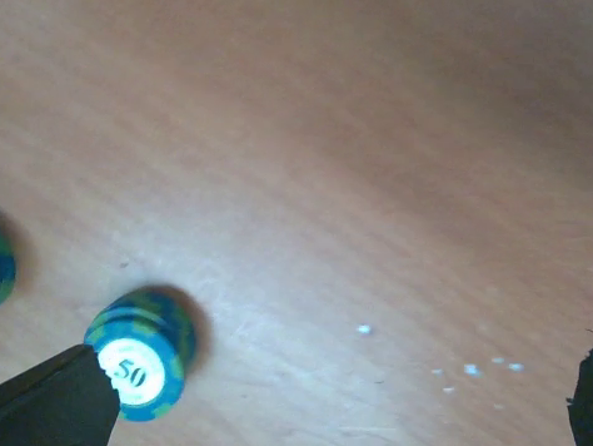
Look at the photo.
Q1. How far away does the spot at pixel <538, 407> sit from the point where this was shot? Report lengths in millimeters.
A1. 174 millimeters

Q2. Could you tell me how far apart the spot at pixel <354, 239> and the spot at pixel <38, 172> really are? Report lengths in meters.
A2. 0.123 meters

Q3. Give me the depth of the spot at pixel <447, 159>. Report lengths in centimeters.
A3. 16.2 centimeters

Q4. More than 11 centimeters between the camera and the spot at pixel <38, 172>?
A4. Yes

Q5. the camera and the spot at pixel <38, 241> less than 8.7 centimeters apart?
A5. No

